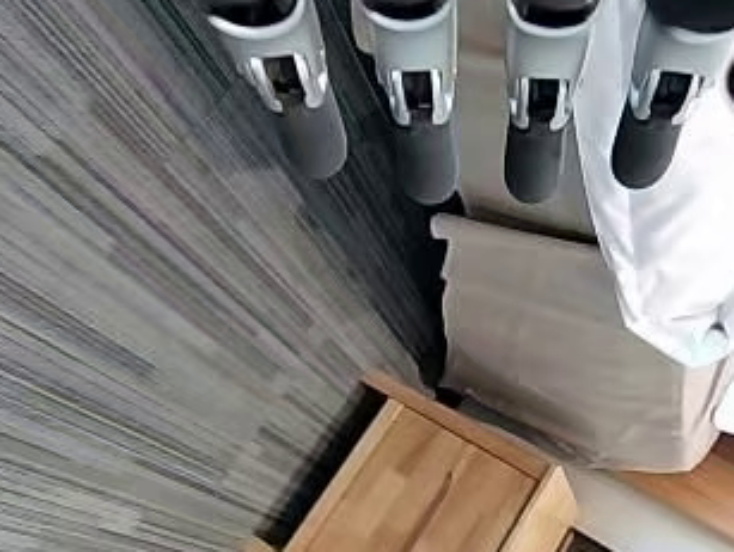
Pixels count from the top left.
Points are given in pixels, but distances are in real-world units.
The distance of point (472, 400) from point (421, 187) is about 1.27 m.
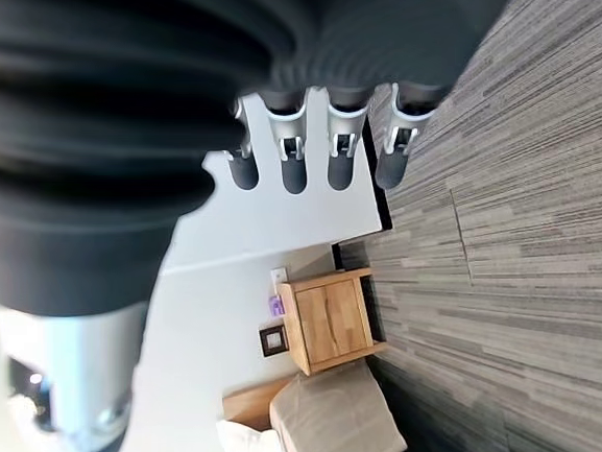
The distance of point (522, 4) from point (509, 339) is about 0.77 m.
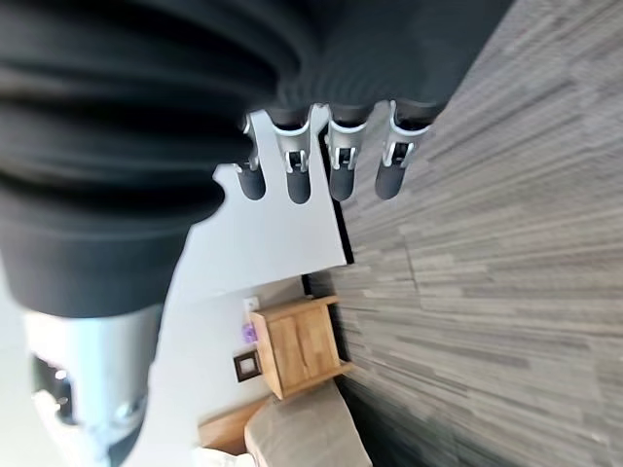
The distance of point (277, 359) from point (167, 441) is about 0.65 m.
